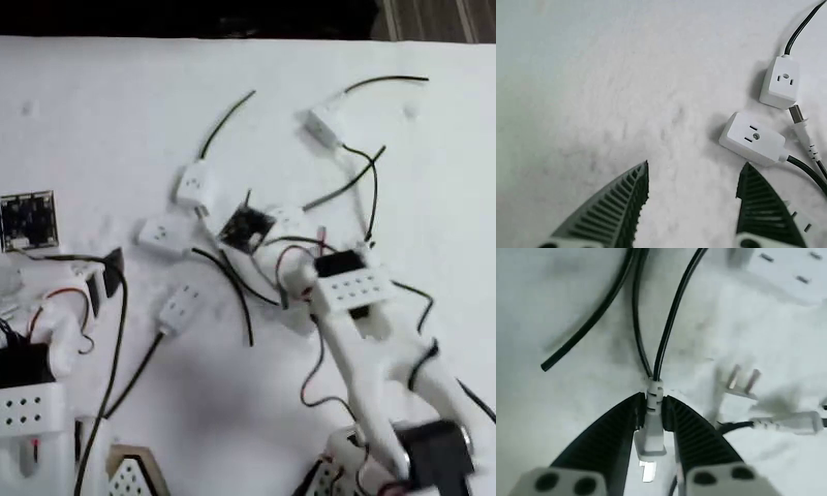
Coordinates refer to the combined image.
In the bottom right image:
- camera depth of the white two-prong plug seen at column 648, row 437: 12.5 centimeters
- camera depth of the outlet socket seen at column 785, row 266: 11.3 centimeters
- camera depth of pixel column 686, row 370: 14.1 centimeters
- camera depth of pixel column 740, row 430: 15.9 centimeters
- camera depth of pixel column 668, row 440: 15.4 centimeters
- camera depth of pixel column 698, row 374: 14.3 centimeters
